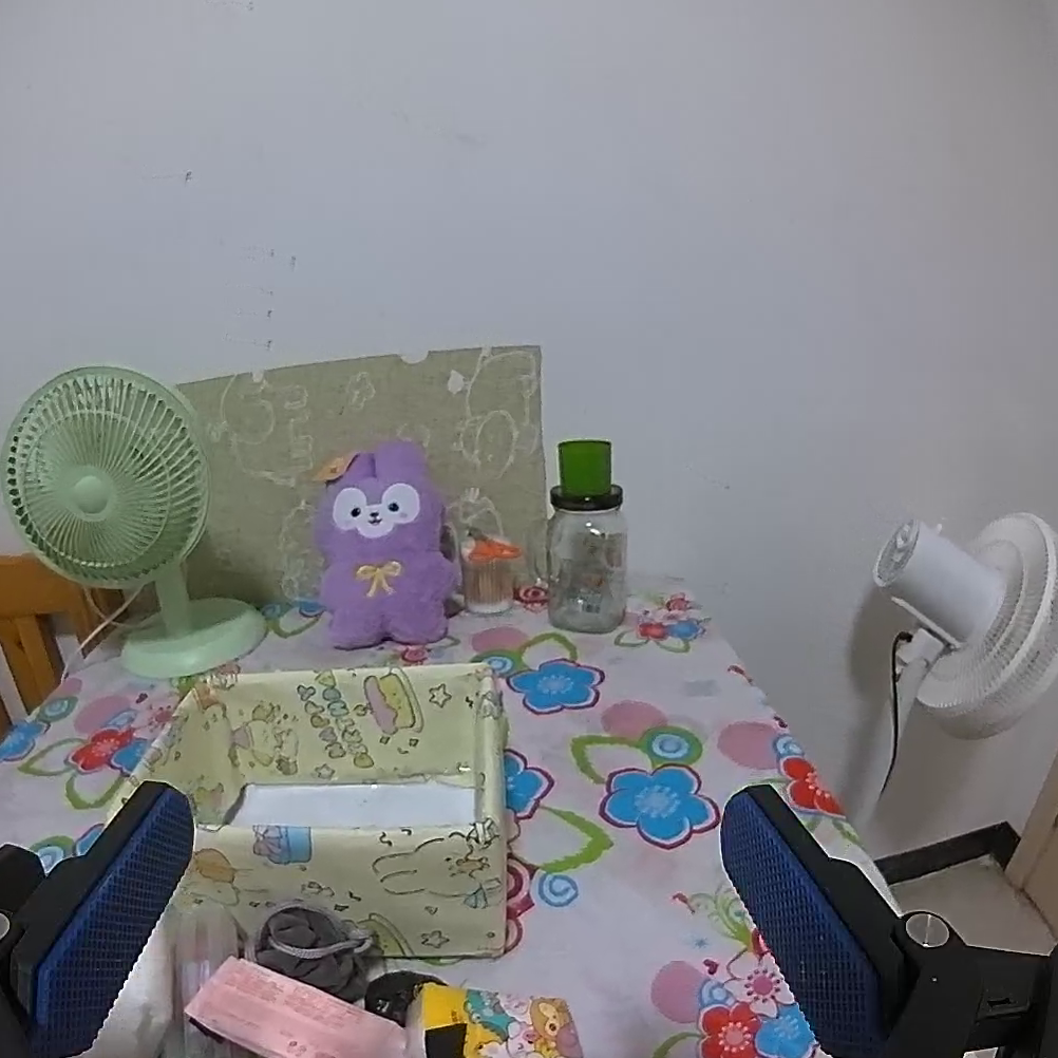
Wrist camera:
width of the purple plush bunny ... 126 mm
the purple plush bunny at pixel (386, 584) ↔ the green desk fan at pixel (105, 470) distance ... 293 mm
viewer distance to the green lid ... 593 mm
